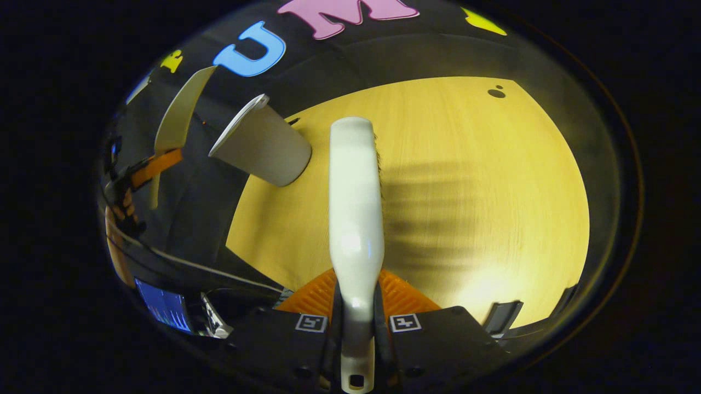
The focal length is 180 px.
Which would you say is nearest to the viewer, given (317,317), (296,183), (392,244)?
(317,317)

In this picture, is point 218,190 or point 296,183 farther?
point 218,190

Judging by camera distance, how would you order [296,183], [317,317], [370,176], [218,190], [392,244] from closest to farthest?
[317,317] → [370,176] → [392,244] → [296,183] → [218,190]

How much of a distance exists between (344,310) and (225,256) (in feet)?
3.766

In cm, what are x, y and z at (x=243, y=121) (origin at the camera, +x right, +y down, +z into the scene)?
(-21.5, -18.0, 26.7)

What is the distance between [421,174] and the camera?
11.93 inches

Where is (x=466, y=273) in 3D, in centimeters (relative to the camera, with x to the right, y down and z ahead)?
(17.7, 12.6, 20.6)

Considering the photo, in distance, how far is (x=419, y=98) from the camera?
37.1cm

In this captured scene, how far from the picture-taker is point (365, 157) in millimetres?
115

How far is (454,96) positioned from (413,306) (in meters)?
0.509

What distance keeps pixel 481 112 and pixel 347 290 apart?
461 millimetres

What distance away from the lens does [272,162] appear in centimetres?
38.6

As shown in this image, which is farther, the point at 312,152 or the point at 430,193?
the point at 312,152

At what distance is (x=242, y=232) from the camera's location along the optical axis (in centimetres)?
53.4

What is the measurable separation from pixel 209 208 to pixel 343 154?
1011 millimetres

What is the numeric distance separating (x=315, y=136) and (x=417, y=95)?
337 millimetres

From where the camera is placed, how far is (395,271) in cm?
26.2

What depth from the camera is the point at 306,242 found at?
37.4cm

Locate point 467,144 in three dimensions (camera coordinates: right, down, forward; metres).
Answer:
(0.231, -0.129, 0.275)

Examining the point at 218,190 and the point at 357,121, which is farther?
the point at 218,190

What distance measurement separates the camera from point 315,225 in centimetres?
37.8

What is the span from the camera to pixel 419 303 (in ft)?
0.268

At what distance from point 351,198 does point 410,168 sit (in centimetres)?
24.9
